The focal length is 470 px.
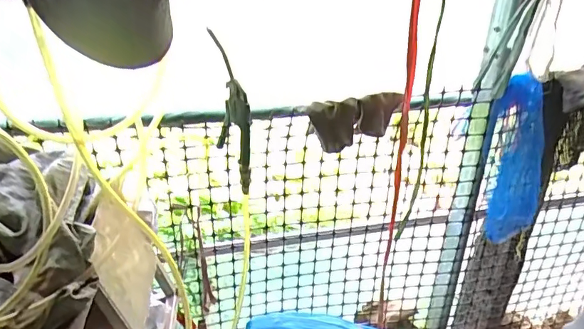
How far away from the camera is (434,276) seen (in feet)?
3.642

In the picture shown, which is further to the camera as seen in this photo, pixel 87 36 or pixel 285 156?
pixel 285 156

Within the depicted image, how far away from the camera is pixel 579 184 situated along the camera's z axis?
1.082 metres

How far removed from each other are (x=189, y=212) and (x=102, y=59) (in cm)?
46.4

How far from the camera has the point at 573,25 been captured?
82.2cm

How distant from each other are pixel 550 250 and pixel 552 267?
59 mm

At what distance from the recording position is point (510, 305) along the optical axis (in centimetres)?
121.3

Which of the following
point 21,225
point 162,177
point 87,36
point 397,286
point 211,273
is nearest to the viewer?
point 87,36

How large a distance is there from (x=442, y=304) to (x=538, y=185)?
1.190 feet

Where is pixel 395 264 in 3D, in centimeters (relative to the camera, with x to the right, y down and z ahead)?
(24.0, 23.2, 108.4)

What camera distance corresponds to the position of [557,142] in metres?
1.012

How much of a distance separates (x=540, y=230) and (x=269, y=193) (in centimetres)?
65.4

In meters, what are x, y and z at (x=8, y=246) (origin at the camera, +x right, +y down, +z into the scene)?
(-0.391, 0.112, 0.645)

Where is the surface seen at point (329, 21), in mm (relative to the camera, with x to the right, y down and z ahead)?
(47, -182, 592)

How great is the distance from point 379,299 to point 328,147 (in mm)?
490

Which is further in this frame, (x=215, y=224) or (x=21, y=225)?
(x=215, y=224)

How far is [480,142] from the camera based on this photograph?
949mm

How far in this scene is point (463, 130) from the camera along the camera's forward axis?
94.9 centimetres

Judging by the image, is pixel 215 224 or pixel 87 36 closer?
pixel 87 36

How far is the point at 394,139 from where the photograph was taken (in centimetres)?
90.0

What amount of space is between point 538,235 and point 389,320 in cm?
40.9

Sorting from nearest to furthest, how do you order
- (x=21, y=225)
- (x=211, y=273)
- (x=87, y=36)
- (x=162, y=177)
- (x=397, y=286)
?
(x=87, y=36), (x=21, y=225), (x=162, y=177), (x=211, y=273), (x=397, y=286)

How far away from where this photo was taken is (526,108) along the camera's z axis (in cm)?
94.0
